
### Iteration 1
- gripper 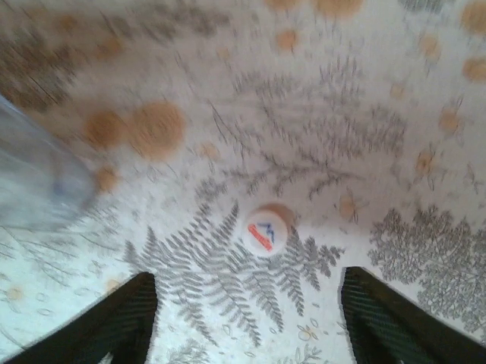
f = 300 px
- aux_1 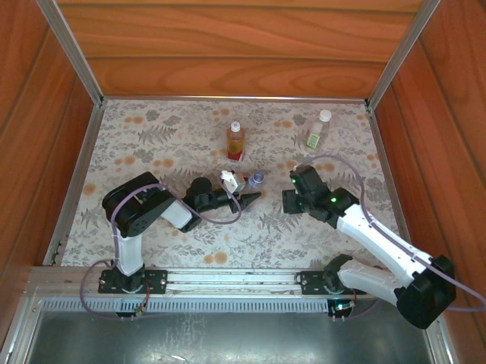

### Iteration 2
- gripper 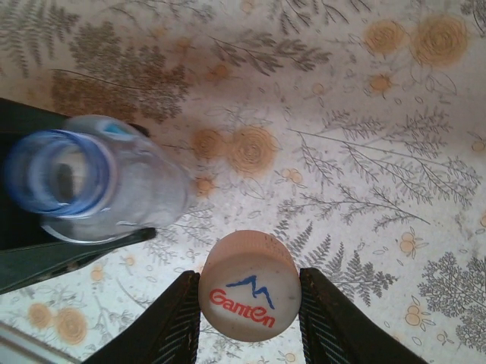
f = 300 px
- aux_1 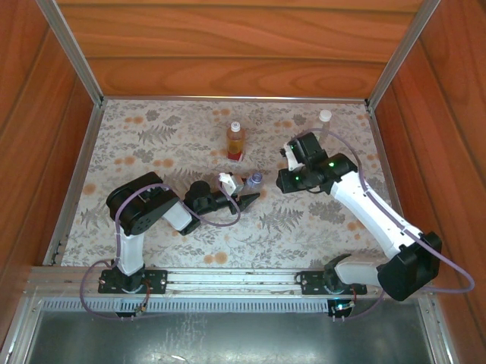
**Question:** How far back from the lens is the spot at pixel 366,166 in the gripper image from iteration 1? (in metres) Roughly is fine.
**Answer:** 0.21 m

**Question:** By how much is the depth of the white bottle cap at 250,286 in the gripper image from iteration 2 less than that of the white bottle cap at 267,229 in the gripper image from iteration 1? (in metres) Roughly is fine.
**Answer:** 0.11 m

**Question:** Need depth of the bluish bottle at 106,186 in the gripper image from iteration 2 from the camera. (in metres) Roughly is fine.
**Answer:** 0.11 m

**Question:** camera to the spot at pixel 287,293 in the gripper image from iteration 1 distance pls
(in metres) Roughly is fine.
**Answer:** 0.21 m

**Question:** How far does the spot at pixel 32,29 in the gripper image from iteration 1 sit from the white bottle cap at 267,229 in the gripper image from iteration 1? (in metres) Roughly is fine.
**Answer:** 0.25 m

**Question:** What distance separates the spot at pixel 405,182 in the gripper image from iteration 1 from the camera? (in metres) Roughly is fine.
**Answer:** 0.21 m

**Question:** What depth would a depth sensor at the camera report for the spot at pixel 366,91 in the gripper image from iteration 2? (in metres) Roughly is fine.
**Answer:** 0.24 m

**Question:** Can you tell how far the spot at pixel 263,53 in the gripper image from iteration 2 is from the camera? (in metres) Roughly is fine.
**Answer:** 0.26 m

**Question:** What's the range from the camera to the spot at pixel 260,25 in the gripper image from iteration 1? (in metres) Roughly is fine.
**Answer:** 0.22 m

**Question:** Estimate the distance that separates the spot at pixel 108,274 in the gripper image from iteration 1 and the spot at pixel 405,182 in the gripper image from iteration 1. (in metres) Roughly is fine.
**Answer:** 0.22 m

